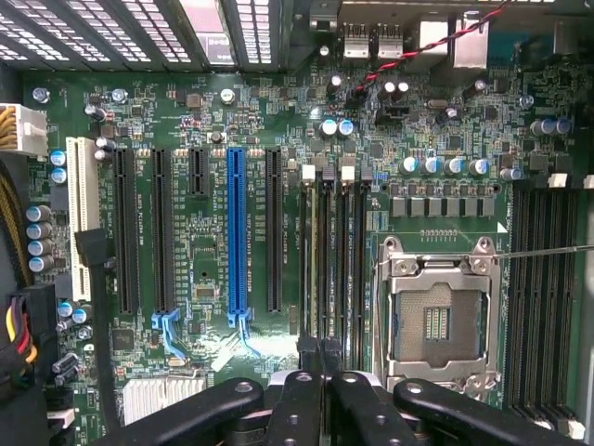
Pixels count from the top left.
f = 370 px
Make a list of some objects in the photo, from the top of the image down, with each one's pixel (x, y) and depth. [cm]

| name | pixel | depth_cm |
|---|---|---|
| cylindrical capacitor | [479, 86] | 19.6 |
| cylindrical capacitor | [386, 90] | 19.5 |
| cylindrical capacitor | [93, 111] | 18.8 |
| cylindrical capacitor | [546, 126] | 20.4 |
| cylindrical capacitor | [329, 127] | 19.8 |
| white expansion slot | [82, 166] | 18.7 |
| cylindrical capacitor | [479, 166] | 20.3 |
| cylindrical capacitor | [406, 166] | 20.2 |
| cylindrical capacitor | [428, 166] | 20.2 |
| cylindrical capacitor | [507, 174] | 20.8 |
| cylindrical capacitor | [58, 176] | 19.2 |
| black memory slot | [274, 186] | 20.3 |
| black memory slot | [161, 211] | 19.9 |
| cylindrical capacitor | [34, 214] | 19.4 |
| black memory slot | [125, 219] | 20.1 |
| cylindrical capacitor | [37, 230] | 19.4 |
| black flat cable | [91, 244] | 18.4 |
| cylindrical capacitor | [36, 247] | 19.5 |
| cylindrical capacitor | [38, 264] | 19.6 |
| cylindrical capacitor | [71, 360] | 20.5 |

